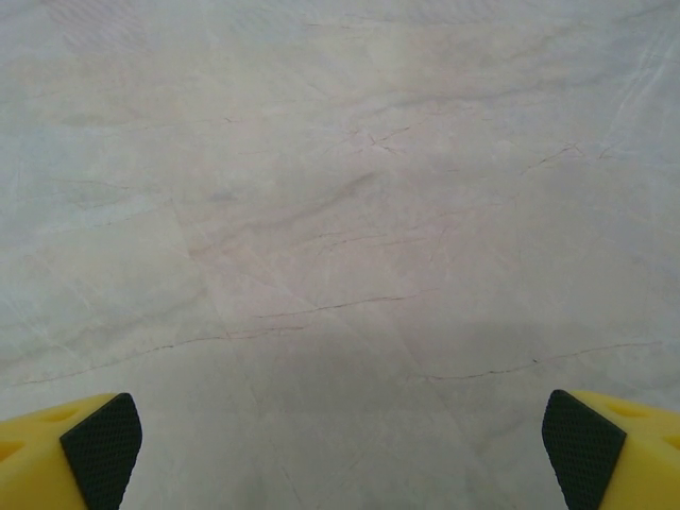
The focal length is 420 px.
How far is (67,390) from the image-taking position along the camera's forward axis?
0.158 meters

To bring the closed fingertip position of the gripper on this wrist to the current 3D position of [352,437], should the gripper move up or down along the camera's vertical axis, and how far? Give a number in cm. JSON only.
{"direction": "down", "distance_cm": 2.6}

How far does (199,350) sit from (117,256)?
6.7 centimetres

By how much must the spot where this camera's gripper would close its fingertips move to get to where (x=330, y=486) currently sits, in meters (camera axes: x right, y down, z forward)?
(-0.003, 0.038, 0.040)

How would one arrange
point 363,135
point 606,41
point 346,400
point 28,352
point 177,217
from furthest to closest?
1. point 606,41
2. point 363,135
3. point 177,217
4. point 28,352
5. point 346,400

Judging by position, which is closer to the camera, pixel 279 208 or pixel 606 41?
pixel 279 208

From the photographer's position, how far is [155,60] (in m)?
0.285

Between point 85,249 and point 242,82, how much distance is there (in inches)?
5.44

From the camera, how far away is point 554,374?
0.479 feet

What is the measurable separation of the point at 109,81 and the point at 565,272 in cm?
29.3

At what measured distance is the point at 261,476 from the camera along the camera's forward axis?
0.445 feet

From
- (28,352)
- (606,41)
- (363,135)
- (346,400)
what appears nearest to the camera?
(346,400)

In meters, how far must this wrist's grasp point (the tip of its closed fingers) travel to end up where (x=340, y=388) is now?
0.058

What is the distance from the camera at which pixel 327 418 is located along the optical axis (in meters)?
0.144

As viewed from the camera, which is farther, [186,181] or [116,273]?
[186,181]

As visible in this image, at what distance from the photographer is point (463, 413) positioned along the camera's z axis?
141mm

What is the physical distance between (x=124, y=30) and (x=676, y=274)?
375 mm

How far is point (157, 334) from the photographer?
0.168 meters

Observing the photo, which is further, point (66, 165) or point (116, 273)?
point (66, 165)

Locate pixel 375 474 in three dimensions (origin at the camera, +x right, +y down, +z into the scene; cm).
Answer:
(1.3, 7.0, 13.3)

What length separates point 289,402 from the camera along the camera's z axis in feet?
0.487

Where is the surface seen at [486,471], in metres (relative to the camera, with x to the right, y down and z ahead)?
(0.048, 0.068, 0.131)

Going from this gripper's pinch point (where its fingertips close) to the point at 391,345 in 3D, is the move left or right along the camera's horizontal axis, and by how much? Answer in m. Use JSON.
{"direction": "right", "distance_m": 0.020}

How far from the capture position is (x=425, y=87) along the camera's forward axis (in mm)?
244

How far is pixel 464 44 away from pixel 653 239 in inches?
6.59

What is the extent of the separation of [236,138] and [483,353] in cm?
16.9

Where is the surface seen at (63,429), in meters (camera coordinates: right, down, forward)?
(-0.047, 0.030, 0.072)
